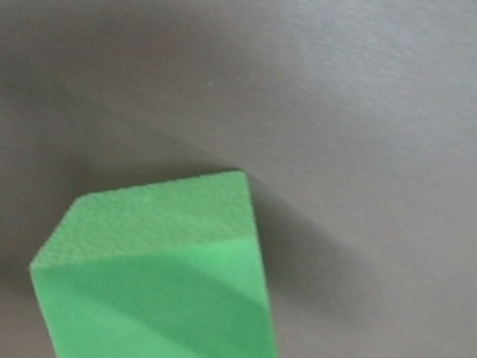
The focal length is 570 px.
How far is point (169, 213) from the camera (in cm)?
16.6
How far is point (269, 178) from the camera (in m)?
0.198
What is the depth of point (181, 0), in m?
0.184
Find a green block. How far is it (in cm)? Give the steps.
Pixel: (148, 278)
Edge pixels: (50, 334), (267, 297)
Span in pixels = √((267 - 50)² + (334 - 297)²) = 220 px
Actual span ≈ 5.8 cm
Distance = focal length · actual span / span in pixels = 570 · 5.8 / 220 = 15.0 cm
